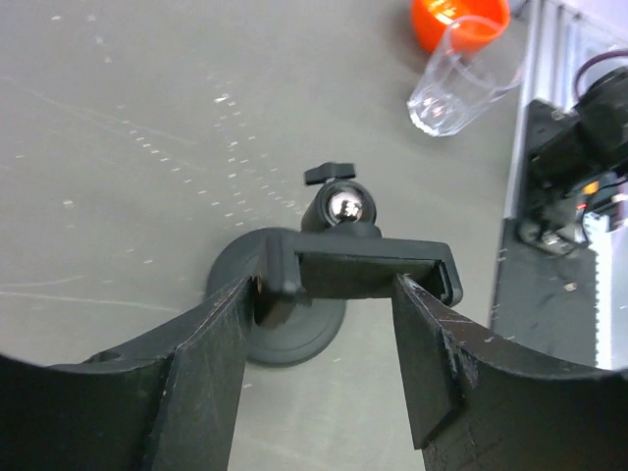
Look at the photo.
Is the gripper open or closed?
The gripper is open, with its two fingers apart.
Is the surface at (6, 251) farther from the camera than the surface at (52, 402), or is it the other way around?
the surface at (6, 251)
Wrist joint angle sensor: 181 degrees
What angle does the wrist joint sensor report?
181 degrees
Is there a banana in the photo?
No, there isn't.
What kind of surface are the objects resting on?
A grey tabletop with pale marks
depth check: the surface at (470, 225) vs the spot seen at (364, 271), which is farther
the surface at (470, 225)
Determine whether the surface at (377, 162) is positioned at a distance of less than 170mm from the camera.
no
